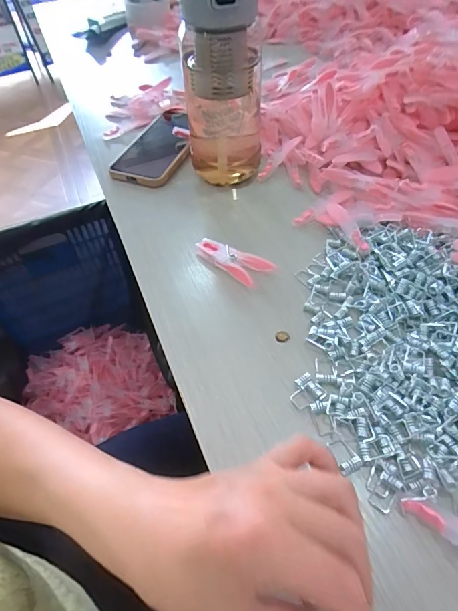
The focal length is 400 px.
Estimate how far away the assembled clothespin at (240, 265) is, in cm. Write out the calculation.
Edge pixels: (201, 240), (270, 272)
True span ≈ 7.4 cm
Apparent span = √((270 - 201)² + (272 - 240)²) = 76 px
Distance from the camera = focal length × true span / apparent span = 400 × 7.4 / 76 = 38.9 cm
